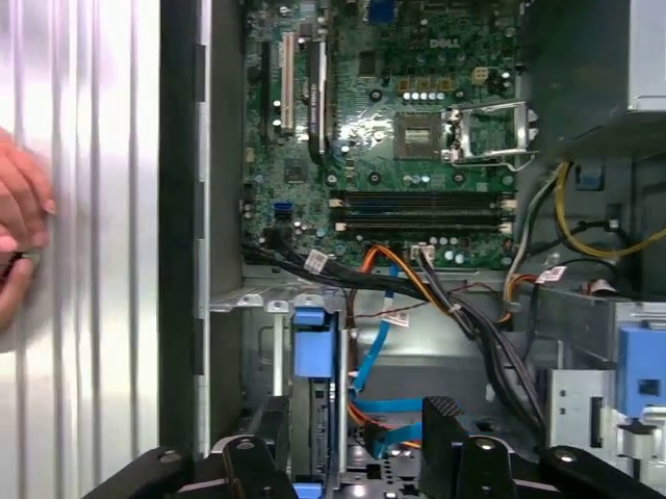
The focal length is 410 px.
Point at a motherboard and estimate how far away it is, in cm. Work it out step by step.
Location: (376, 145)
Edge pixels: (246, 129), (515, 134)
Size in the image = √((515 − 246)² + (134 − 129)²) = 269 px
Physical size ≈ 24.1 cm
Distance = focal length × physical size / size in the image = 410 × 24.1 / 269 = 36.7 cm
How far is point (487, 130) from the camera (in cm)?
36.5
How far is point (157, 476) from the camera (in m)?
0.094
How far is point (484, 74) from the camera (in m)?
0.357
